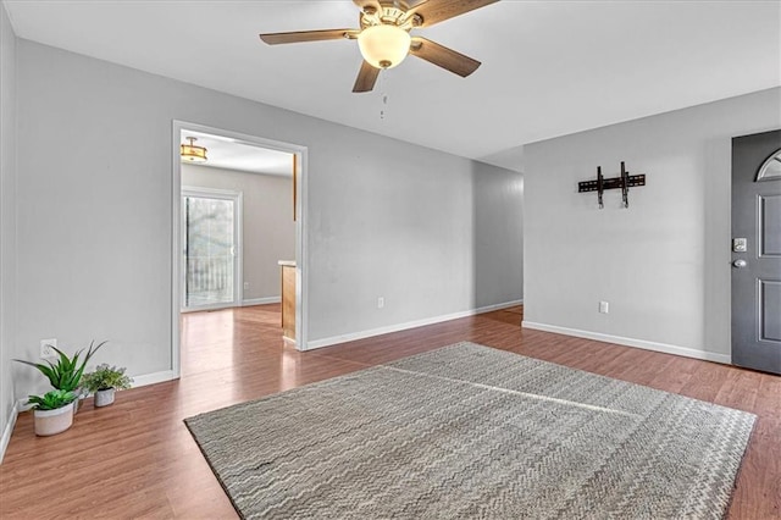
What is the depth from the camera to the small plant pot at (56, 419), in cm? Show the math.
Edges: (33, 423), (74, 415)
Actual span parallel to the image plane ≈ 24.3 cm
Span in pixels = √((74 - 33)² + (423 - 415)²) = 42 px
Focal length ≈ 370 px
Depth = focal length × actual span / span in pixels = 370 × 24.3 / 42 = 214.1 cm
